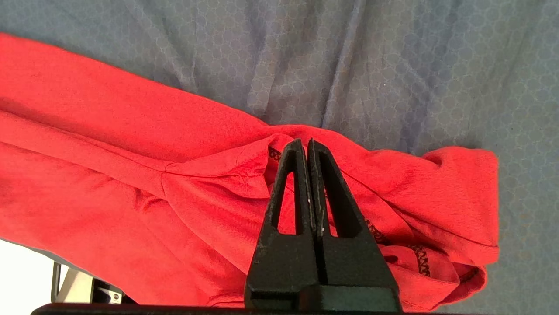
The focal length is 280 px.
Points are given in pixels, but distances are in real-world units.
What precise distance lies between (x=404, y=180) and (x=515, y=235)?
98mm

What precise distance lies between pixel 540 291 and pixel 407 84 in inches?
6.28

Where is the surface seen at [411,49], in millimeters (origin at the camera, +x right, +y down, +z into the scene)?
(80, -67, 172)

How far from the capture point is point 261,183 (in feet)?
0.556

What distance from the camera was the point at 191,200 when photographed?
18.1cm

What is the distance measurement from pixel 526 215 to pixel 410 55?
4.90 inches

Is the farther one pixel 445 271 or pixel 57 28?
pixel 57 28

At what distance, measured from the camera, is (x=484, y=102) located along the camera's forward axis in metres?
0.169

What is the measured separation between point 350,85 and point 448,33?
2.48 inches

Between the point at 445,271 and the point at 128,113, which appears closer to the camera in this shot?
the point at 445,271

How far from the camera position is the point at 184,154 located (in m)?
0.195

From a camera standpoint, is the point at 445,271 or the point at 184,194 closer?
the point at 445,271

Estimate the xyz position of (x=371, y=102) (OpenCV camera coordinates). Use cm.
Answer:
(5.8, -3.6, 18.1)

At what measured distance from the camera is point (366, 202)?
153mm

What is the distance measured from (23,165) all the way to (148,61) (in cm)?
13.0

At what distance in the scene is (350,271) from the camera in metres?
0.073

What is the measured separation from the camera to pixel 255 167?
169 millimetres

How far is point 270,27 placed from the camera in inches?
7.12

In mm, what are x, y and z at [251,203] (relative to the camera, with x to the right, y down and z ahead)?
(-19, 29, 179)

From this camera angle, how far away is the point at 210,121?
0.190 m

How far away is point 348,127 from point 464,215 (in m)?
0.082
